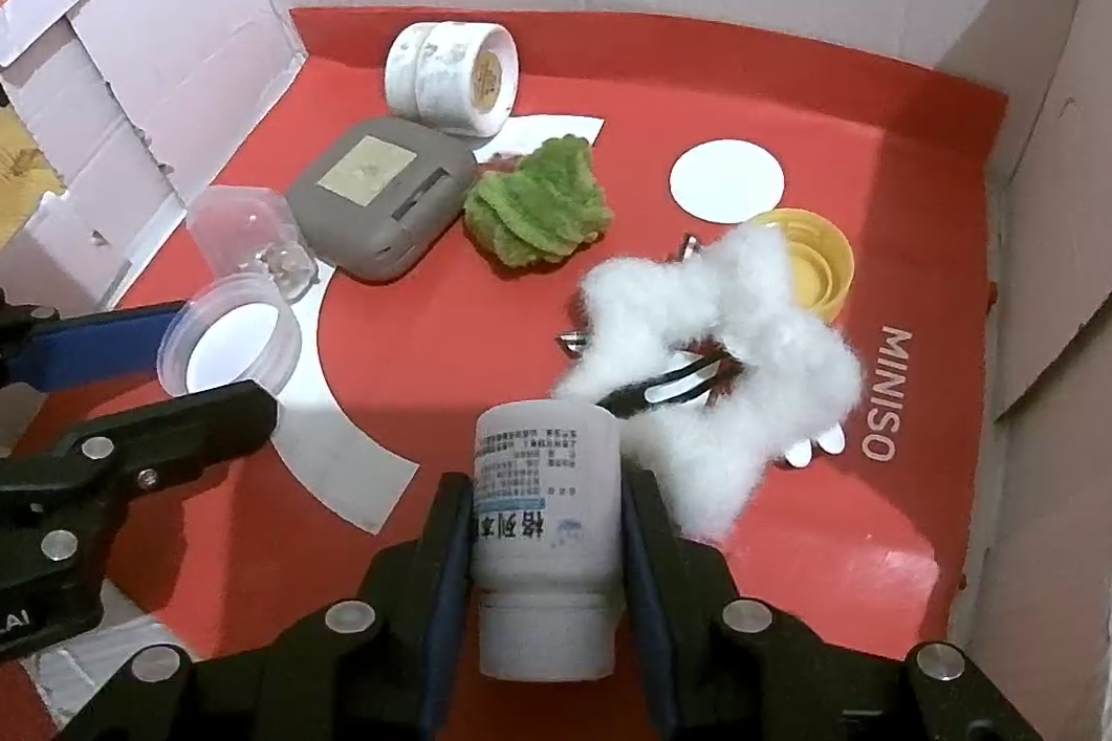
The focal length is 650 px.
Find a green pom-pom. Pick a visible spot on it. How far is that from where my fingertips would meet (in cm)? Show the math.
Where the fingertips would meet: at (548, 506), depth ~ 12.9 cm
Green pom-pom: at (538, 210), depth ~ 15.1 cm
Forward = object depth - fingertip depth = 15.1 - 12.9 = 2.2 cm
Right of the fingertips ~ -0.2 cm
Down from the fingertips ~ -6.4 cm
Total distance = sqrt(forward**2 + right**2 + down**2) = sqrt(2.2**2 + (-0.2)**2 + (-6.4)**2) = 6.8 cm
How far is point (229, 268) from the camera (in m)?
0.17
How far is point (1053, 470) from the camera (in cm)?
9.4
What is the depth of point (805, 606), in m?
0.11
